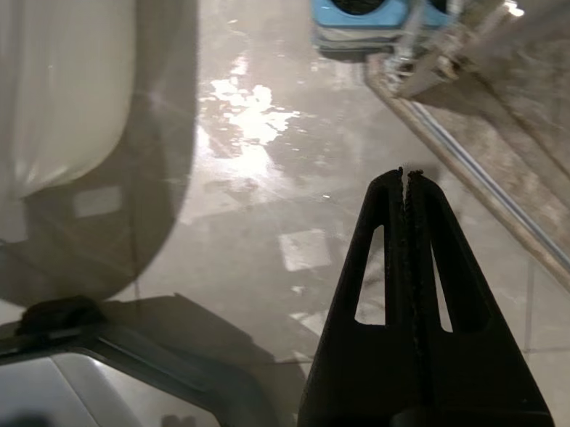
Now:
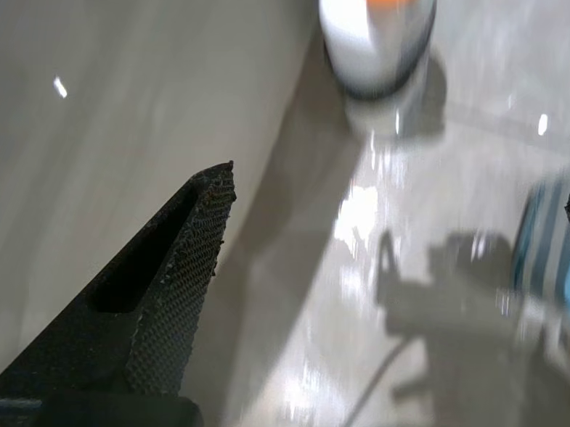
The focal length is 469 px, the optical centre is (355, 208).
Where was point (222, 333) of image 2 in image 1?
[150, 155]
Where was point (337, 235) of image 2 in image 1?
[201, 62]
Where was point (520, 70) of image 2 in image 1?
out of view
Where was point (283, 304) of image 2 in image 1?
[183, 120]
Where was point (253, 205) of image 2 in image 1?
[135, 61]
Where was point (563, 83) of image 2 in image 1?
out of view
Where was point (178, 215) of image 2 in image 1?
on the gripper
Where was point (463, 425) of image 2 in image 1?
[324, 153]
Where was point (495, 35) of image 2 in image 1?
out of view
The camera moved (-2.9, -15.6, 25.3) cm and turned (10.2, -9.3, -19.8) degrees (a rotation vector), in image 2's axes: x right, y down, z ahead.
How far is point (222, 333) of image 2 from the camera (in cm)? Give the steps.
Match in image 1: (150, 155)
Lens distortion: small
Without the rotation = (150, 155) rotated by (-10.2, 9.3, 19.8) degrees = (250, 188)
Disparity in y = 188 - 333 = -145 px
Pixels from centre = 188 - 208 = -20 px
Depth = (focal length * move down - pixels from centre * move ahead) / disparity = (469 * (-15.6) - (-20) * 25.3) / (-145) = (-7316.4 - (-506)) / (-145) = -6810.4 / (-145) = 47.0 cm
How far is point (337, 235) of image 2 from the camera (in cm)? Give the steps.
Match in image 1: (201, 62)
Lens distortion: small
Without the rotation = (201, 62) rotated by (-10.2, 9.3, 19.8) degrees = (325, 124)
Disparity in y = 124 - 235 = -111 px
Pixels from centre = 124 - 208 = -84 px
Depth = (focal length * move down - pixels from centre * move ahead) / disparity = (469 * (-15.6) - (-84) * 25.3) / (-111) = (-7316.4 - (-2125.2)) / (-111) = -5191.2 / (-111) = 46.8 cm
